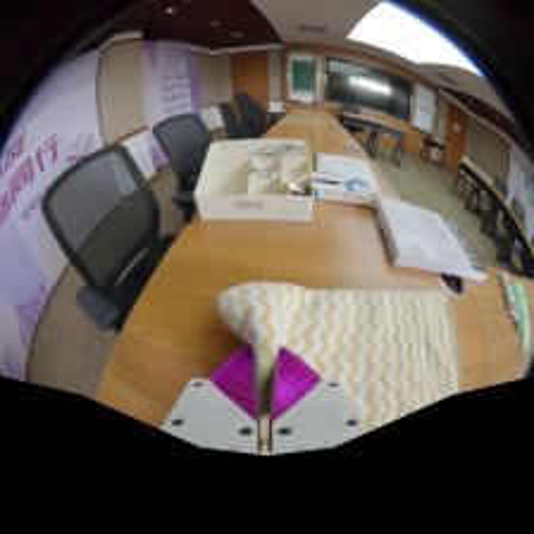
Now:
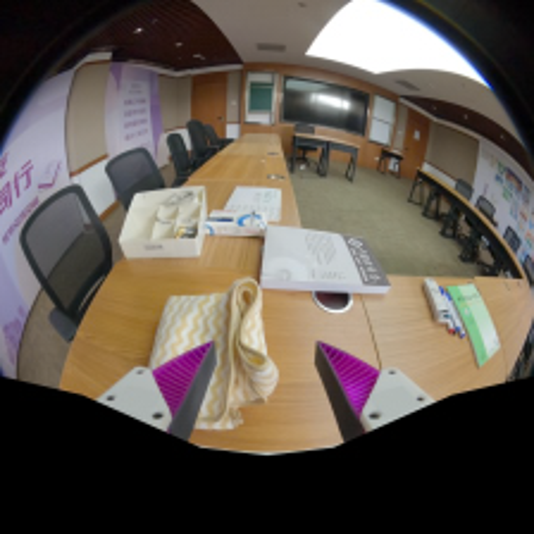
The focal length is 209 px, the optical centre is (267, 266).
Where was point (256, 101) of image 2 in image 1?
[299, 80]
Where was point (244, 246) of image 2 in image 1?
[357, 215]
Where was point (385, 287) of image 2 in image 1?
[484, 275]
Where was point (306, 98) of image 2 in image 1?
[349, 81]
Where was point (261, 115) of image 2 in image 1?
[305, 94]
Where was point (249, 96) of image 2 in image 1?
[291, 75]
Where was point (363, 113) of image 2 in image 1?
[406, 99]
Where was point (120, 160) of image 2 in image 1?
[169, 124]
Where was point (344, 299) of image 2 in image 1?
[458, 283]
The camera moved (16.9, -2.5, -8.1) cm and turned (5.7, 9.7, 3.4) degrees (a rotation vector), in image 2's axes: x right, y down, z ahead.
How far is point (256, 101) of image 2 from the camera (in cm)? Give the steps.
Same point in image 1: (299, 80)
Lens distortion: too large to triangulate
Depth ≈ 391.9 cm
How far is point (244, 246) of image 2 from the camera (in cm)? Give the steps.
Same point in image 1: (357, 215)
Lens distortion: too large to triangulate
Depth ≈ 51.6 cm
